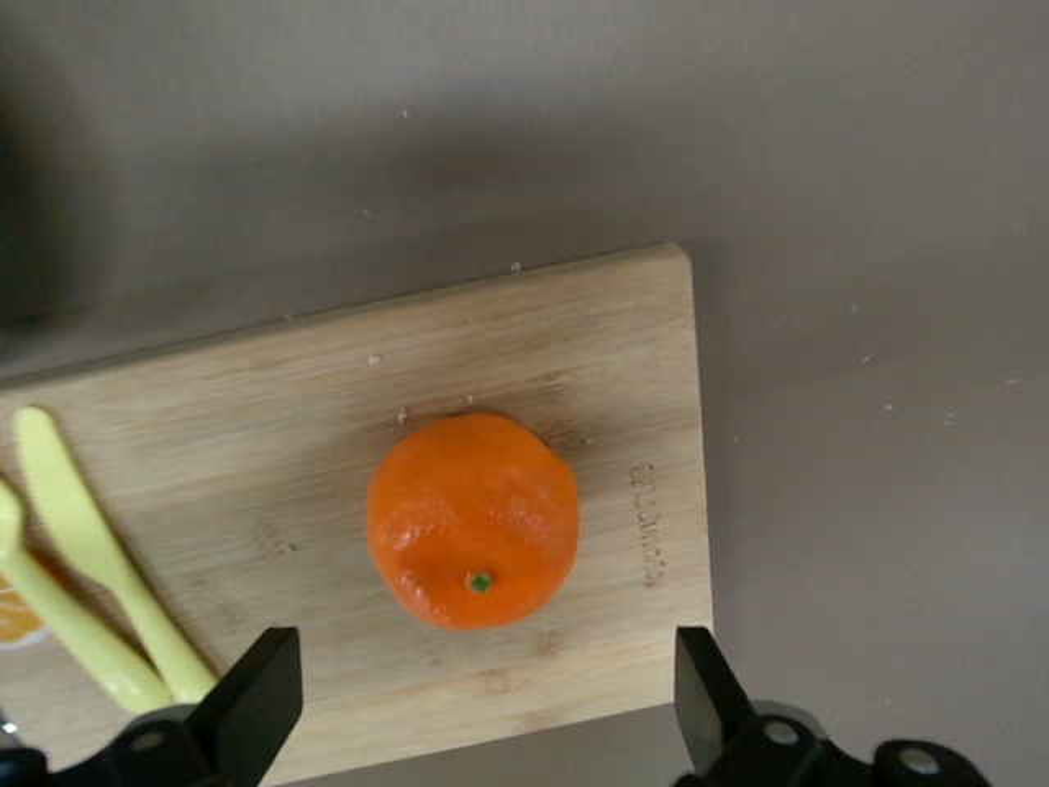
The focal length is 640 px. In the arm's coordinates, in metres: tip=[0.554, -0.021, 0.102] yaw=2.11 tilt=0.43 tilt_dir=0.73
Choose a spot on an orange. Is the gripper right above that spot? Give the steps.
Orange: at (471, 500)
Where the gripper would land: (485, 543)
Gap right in the image ~ -0.003 m
Gap up in the image ~ 0.012 m
Image right, in the arm's axes = (cos(yaw), sin(yaw)) = (cos(2.11), sin(2.11)) = (-0.513, 0.858)
Image up, in the arm's axes = (-sin(yaw), cos(yaw)) = (-0.858, -0.513)
Move = gap right * image right + gap up * image up = -0.003 * (-0.513, 0.858) + 0.012 * (-0.858, -0.513) = (-0.009, -0.009) m
Target = tip + move = (0.554, -0.021) + (-0.009, -0.009) = (0.545, -0.030) m
Distance to move = sqrt((-0.009)**2 + (-0.009)**2) = 0.013 m
Lined up (within 0.02 m)? 0.013 < 0.02, so yes
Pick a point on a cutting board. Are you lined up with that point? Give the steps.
Cutting board: at (231, 451)
Where the gripper would land: (485, 543)
Gap right in the image ~ -0.092 m
Gap up in the image ~ 0.005 m
Image right, in the arm's axes = (cos(yaw), sin(yaw)) = (cos(2.11), sin(2.11)) = (-0.513, 0.858)
Image up, in the arm's axes = (-sin(yaw), cos(yaw)) = (-0.858, -0.513)
Move = gap right * image right + gap up * image up = -0.092 * (-0.513, 0.858) + 0.005 * (-0.858, -0.513) = (0.043, -0.082) m
Target = tip + move = (0.554, -0.021) + (0.043, -0.082) = (0.597, -0.103) m
Distance to move = sqrt(0.043**2 + (-0.082)**2) = 0.093 m
Lined up (within 0.02 m)? 0.093 >= 0.02, so no
